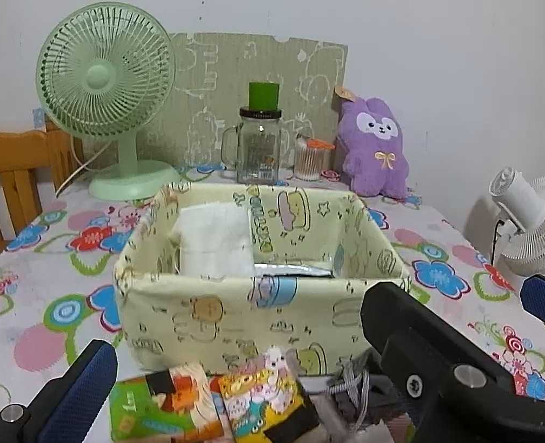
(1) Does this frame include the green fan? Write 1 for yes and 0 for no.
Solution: 1
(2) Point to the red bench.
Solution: Red bench not found.
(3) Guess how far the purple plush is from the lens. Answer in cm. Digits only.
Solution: 59.4
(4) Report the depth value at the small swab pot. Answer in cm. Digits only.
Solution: 63.7
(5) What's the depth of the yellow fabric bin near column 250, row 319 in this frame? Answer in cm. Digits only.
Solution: 20.2
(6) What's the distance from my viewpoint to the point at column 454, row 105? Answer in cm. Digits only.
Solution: 70.0
